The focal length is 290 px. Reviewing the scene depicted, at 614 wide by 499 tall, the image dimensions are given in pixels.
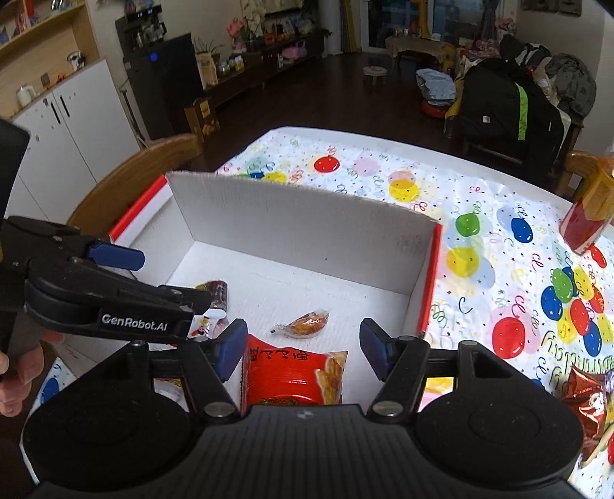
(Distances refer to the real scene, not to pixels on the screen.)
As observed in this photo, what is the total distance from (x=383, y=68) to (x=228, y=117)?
1.745 metres

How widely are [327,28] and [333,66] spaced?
0.998 m

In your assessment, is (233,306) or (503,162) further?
(503,162)

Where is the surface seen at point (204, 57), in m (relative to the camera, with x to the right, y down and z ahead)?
(-0.818, -1.644, 1.854)

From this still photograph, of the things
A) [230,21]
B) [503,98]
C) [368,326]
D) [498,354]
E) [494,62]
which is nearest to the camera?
[368,326]

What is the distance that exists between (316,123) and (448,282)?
6.661 feet

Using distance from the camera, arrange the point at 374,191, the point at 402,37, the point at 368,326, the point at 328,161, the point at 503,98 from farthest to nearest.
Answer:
the point at 402,37 > the point at 503,98 > the point at 328,161 > the point at 374,191 > the point at 368,326

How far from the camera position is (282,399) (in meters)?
0.171

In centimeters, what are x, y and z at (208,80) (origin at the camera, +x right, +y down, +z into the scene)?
(-79.0, -146.3, 197.9)

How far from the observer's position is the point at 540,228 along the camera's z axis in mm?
312

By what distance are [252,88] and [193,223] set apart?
9.631 feet

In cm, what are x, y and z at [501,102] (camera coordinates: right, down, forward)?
(111.5, -86.5, 116.0)

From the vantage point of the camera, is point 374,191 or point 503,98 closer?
point 374,191

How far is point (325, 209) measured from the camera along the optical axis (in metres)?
0.237

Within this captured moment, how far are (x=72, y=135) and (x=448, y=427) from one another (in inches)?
74.89

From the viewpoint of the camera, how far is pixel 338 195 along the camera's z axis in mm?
222

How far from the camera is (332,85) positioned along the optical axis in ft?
8.448

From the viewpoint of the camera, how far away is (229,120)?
2236 mm

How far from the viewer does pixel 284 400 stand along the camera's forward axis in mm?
171

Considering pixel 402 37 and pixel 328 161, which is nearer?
pixel 328 161

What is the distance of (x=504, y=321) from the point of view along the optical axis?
24.3 cm

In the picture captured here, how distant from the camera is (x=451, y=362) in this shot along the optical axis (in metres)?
0.080

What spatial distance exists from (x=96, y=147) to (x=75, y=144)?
0.155 meters
